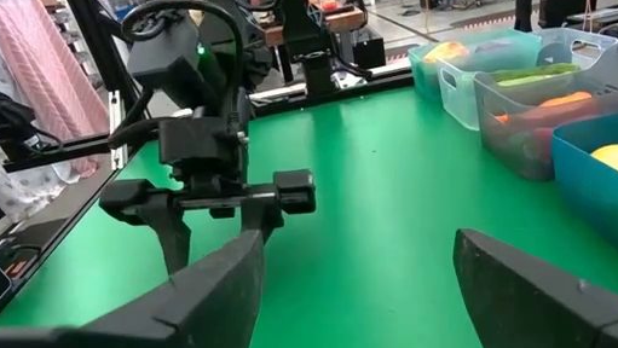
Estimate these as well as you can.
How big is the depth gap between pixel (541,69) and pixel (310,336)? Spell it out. Ten inches
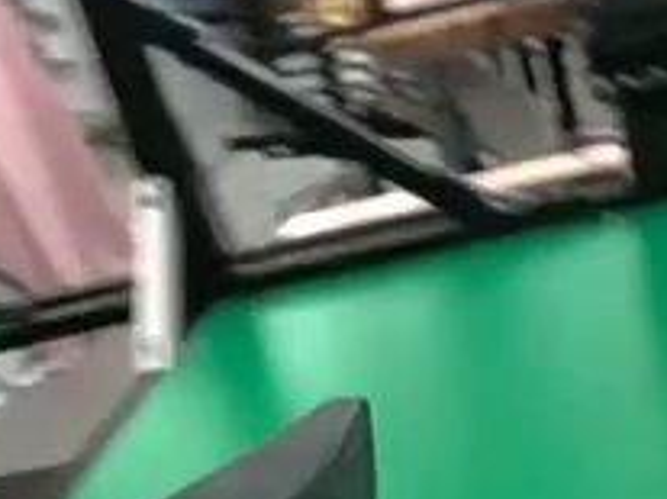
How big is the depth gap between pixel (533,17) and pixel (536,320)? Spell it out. Sixty-three inches
